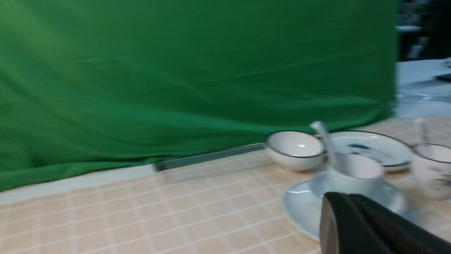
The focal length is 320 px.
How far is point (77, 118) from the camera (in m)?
0.57
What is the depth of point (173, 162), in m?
0.65
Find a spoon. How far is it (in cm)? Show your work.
Pixel: (318, 126)
Opposite edges: (315, 121), (338, 162)
Apparent span = √((338 − 315)² + (162 − 121)²) = 47 px
Physical span ≈ 7.0 cm
Depth = focal length × physical span ÷ apparent span = 320 × 7.0 ÷ 47 = 47.7 cm
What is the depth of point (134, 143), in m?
0.63
